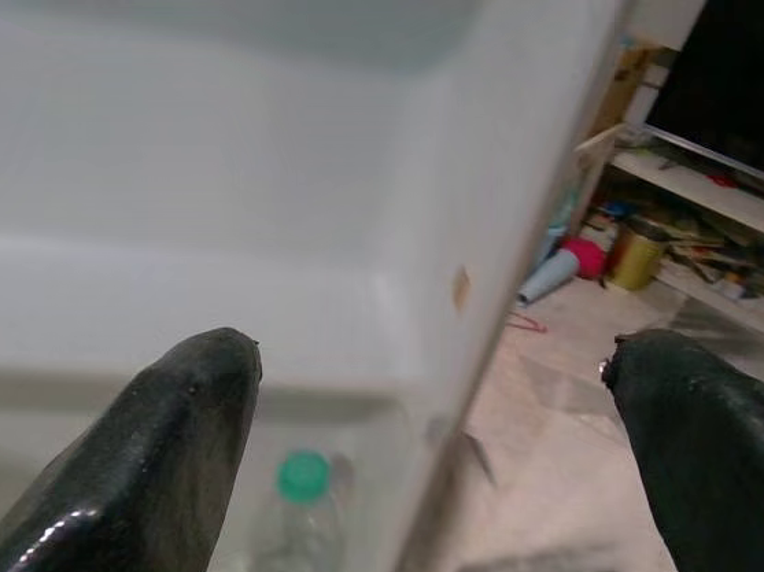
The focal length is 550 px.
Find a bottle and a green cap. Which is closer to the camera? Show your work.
Bottle: at (295, 547), depth ~ 36.0 cm
Green cap: at (302, 483), depth ~ 31.2 cm
Depths: 31.2 < 36.0
Closer to the camera: green cap
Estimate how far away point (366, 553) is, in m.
0.314
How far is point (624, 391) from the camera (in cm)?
9.7
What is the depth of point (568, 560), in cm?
88.6
